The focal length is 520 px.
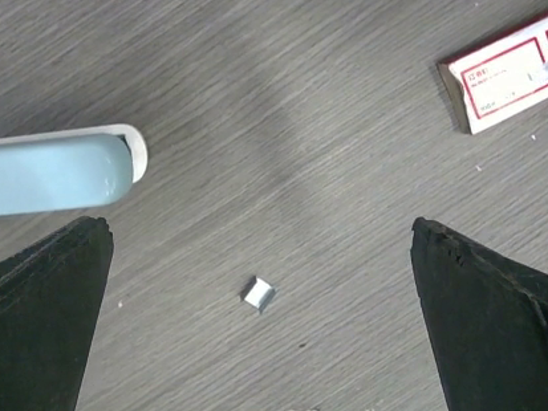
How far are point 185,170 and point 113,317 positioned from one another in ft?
0.287

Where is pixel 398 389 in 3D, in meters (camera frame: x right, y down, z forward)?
(0.072, 0.106, 0.309)

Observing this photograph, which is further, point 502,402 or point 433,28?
point 433,28

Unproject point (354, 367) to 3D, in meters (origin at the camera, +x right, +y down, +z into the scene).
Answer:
(0.046, 0.092, 0.302)

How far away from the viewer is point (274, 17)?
9.78 inches

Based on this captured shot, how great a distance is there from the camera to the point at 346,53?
257 millimetres

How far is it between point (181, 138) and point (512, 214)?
186 millimetres

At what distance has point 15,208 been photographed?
0.211 metres

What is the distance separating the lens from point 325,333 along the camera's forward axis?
29.5 cm

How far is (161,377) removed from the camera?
0.290 m

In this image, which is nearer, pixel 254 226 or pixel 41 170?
pixel 41 170

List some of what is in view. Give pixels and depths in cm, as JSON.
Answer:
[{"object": "pale blue-grey stapler", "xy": [11, 175], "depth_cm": 20.7}]

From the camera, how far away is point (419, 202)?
28.2cm

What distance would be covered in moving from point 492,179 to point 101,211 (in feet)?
0.682

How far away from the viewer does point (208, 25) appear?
0.246 metres

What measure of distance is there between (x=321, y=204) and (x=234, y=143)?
0.185ft

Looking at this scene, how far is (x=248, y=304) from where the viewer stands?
0.285m
